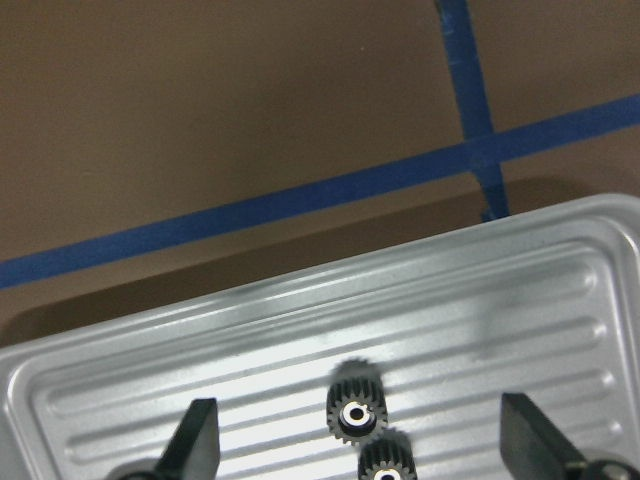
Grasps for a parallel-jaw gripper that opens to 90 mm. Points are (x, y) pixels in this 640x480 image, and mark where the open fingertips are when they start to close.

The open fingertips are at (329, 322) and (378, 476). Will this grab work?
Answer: No

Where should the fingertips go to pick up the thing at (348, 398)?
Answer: [[296, 407], [416, 406]]

